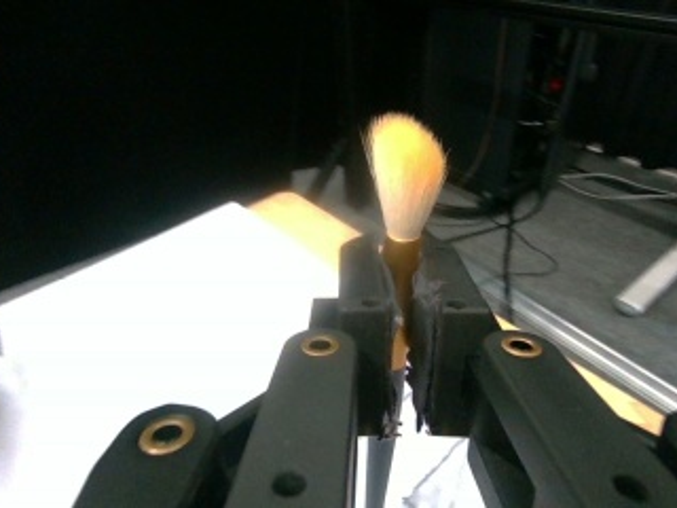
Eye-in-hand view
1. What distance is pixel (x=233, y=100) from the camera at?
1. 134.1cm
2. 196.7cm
1.
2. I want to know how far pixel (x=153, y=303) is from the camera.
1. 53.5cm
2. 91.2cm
1.
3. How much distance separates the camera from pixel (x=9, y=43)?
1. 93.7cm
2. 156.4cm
1.
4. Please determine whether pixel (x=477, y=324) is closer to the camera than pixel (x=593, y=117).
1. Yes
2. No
1.
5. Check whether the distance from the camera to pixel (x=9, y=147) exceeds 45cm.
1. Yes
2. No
1.
